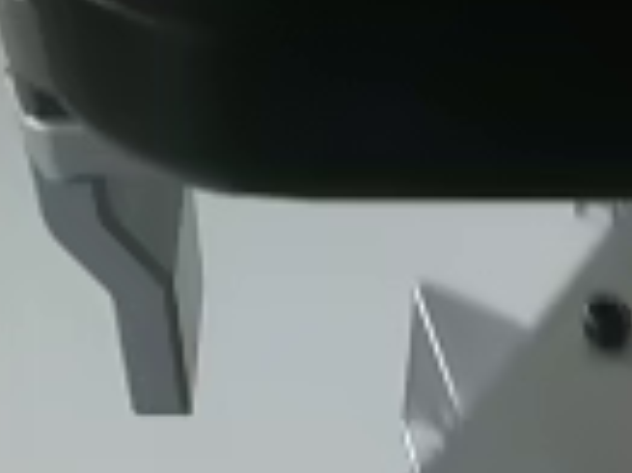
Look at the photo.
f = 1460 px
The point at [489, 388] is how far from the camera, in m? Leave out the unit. 0.29
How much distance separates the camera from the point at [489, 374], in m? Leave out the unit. 0.31
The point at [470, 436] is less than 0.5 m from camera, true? yes
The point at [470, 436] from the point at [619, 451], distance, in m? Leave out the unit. 0.03
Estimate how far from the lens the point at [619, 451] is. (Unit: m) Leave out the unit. 0.28
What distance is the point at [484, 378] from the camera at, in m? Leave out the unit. 0.31
